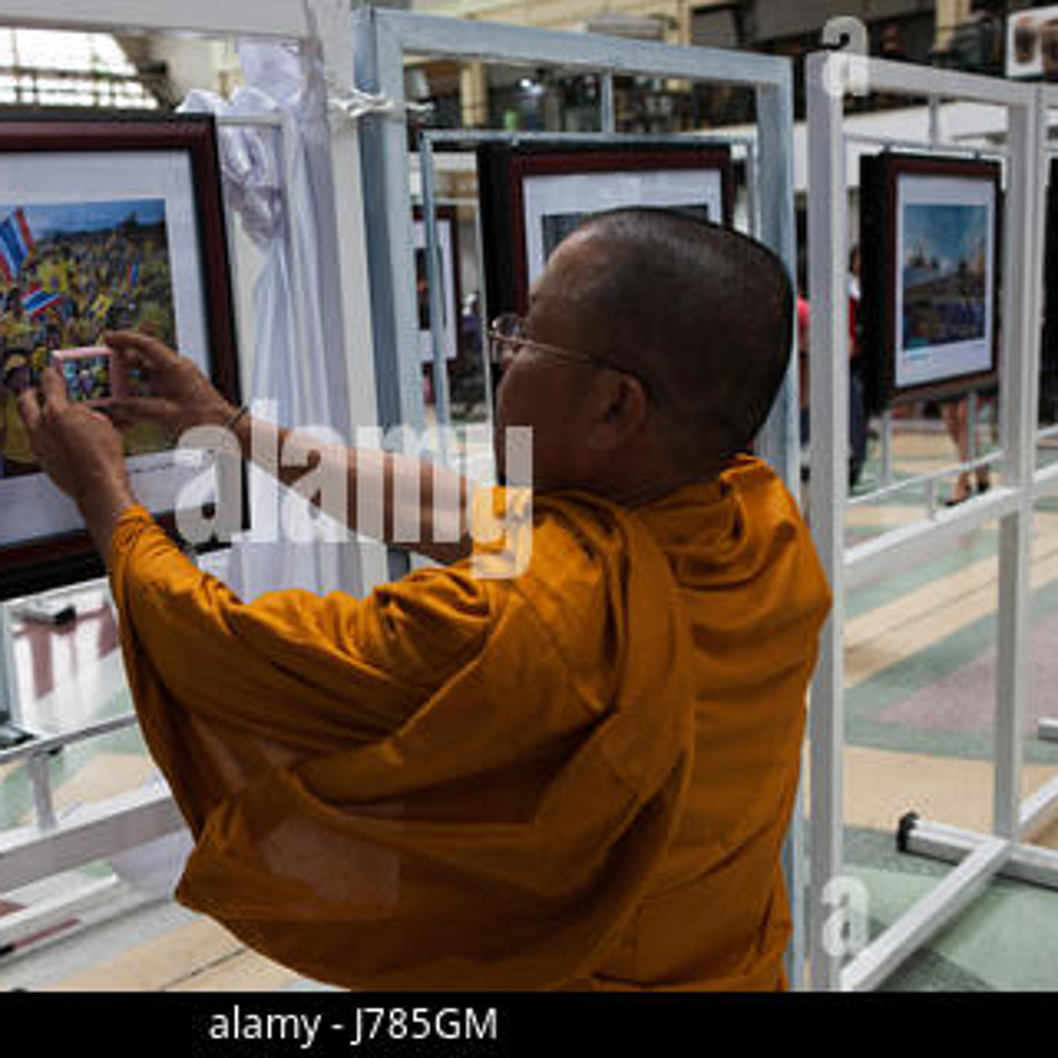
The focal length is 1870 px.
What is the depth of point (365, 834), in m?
1.69
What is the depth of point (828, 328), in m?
2.72
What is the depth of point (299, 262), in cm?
225.7
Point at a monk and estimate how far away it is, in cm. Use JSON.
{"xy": [520, 682], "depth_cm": 161.7}
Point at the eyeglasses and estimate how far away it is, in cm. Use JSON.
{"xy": [517, 342], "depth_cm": 178.1}
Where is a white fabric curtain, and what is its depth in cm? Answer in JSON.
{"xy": [279, 342], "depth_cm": 233.4}
